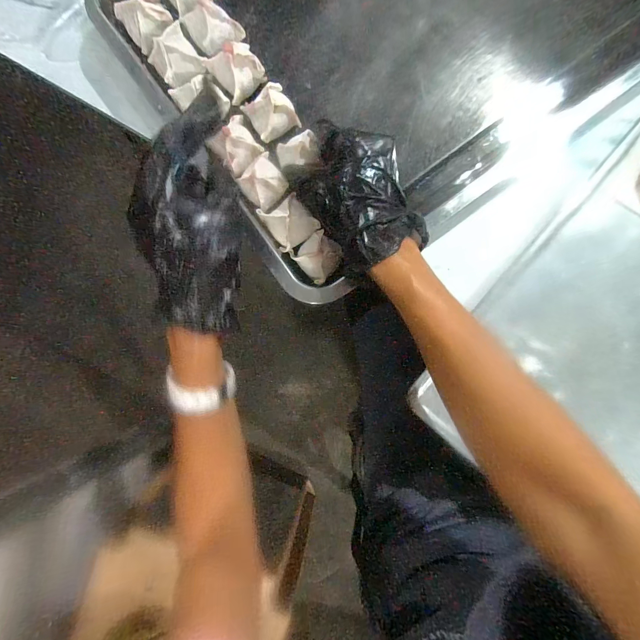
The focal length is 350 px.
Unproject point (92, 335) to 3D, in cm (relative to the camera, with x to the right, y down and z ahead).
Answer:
(-47.5, 3.5, 70.2)

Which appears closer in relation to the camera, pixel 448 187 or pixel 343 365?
pixel 448 187

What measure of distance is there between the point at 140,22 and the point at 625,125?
0.470 meters

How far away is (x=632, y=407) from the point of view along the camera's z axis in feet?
1.137

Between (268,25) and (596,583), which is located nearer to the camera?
(596,583)

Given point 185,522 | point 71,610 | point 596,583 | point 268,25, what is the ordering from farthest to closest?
point 71,610, point 268,25, point 185,522, point 596,583

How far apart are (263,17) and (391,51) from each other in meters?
0.137

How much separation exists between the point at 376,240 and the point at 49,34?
1.397 feet

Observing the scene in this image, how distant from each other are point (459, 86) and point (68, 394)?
2.530ft

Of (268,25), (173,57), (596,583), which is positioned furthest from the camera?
(268,25)

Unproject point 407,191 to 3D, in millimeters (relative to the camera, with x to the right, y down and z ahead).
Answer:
(84, -124, 348)

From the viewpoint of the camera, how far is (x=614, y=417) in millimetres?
347

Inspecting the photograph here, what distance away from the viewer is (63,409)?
62.8 centimetres

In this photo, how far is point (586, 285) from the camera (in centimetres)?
34.5

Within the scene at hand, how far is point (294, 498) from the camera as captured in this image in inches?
36.89

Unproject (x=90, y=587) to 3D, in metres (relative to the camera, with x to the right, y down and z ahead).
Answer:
(-0.422, 0.491, 0.607)

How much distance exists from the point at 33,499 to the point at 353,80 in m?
0.769

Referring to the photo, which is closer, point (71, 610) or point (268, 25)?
point (268, 25)

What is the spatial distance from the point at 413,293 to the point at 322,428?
811 millimetres

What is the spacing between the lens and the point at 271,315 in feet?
3.198

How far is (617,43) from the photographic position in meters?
0.356

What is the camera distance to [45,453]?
581 millimetres

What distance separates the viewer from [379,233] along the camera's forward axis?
0.261 m
